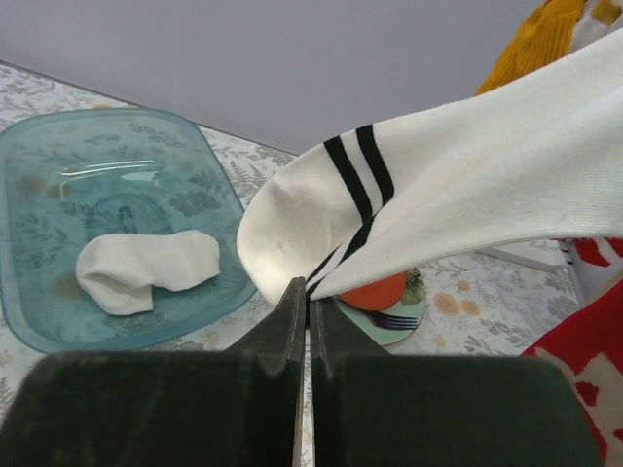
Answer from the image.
What's the range from the camera to the surface at x=39, y=133? Use cm. Round it. Say it as you would aloud. Answer: fifty-one centimetres
What's the range from the camera to the surface at x=432, y=155? Use cm. Round it. Say it as you would aloud. Answer: thirteen centimetres
What's the range from the camera to the surface at x=494, y=130? Use cm. Round it. Say it as you would aloud. Answer: twelve centimetres
